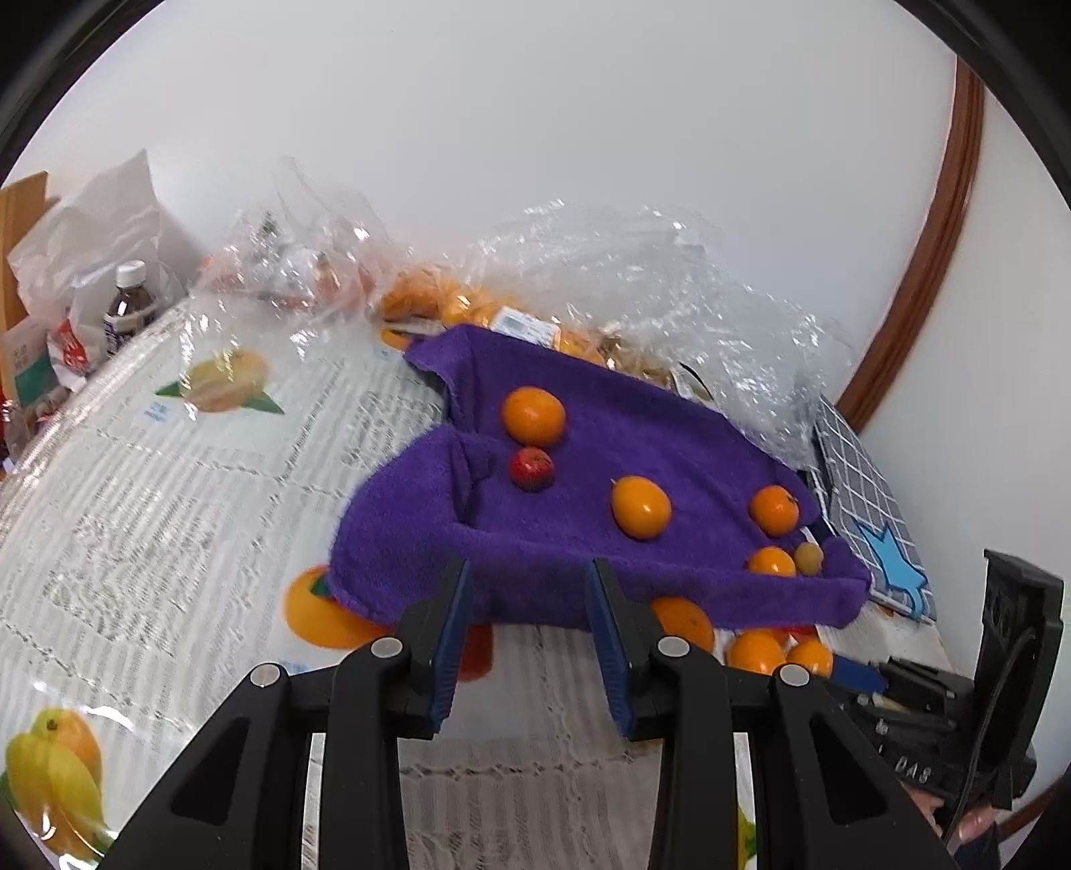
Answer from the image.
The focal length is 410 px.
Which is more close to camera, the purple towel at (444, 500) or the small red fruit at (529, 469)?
The purple towel.
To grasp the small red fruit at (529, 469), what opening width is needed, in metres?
0.024 metres.
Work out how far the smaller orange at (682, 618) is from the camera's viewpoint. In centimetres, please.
16.1 centimetres.
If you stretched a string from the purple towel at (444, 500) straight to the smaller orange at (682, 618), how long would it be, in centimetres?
11.2 centimetres.
